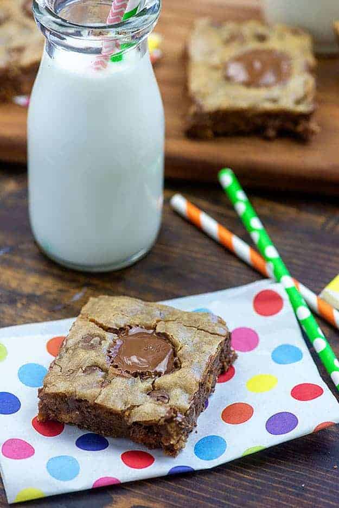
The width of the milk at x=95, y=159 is 6.2 cm.
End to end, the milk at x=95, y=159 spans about 10.0 cm.
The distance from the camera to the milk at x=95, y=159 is 53.7 cm.
